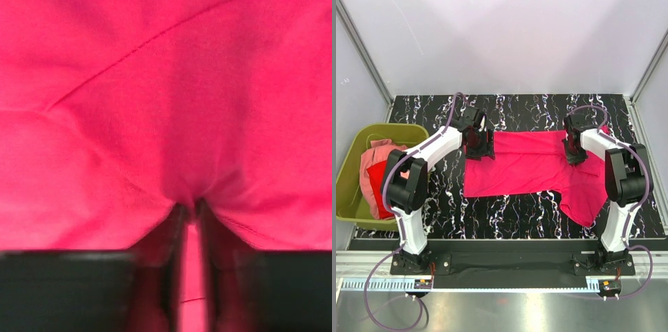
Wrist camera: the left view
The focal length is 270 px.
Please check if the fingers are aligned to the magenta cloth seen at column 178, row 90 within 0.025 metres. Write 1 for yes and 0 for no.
0

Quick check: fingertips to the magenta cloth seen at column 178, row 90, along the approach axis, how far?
The magenta cloth seen at column 178, row 90 is 0.7 inches ahead.

